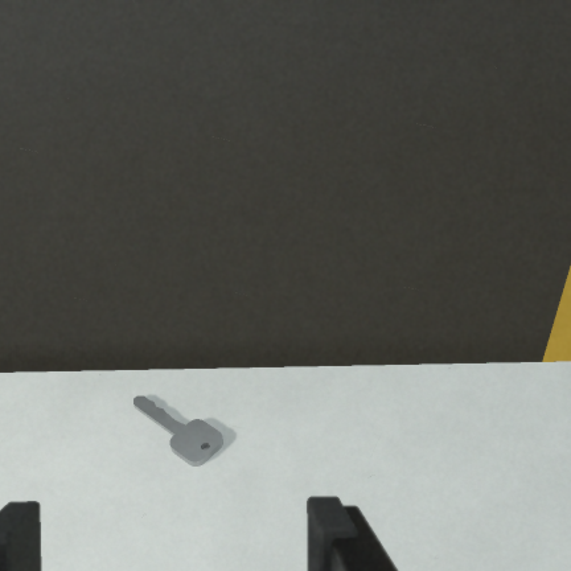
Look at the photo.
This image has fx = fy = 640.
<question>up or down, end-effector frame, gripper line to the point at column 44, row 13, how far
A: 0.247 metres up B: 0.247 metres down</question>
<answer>A</answer>
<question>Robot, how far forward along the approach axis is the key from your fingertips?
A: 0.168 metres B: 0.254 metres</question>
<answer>A</answer>
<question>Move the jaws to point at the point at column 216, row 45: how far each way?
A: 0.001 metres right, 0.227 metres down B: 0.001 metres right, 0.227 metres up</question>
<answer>B</answer>
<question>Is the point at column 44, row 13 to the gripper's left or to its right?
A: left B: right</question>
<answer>A</answer>
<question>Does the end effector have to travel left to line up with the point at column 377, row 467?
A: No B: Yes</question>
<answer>A</answer>
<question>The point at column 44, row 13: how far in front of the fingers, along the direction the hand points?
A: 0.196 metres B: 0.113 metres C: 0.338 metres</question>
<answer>C</answer>
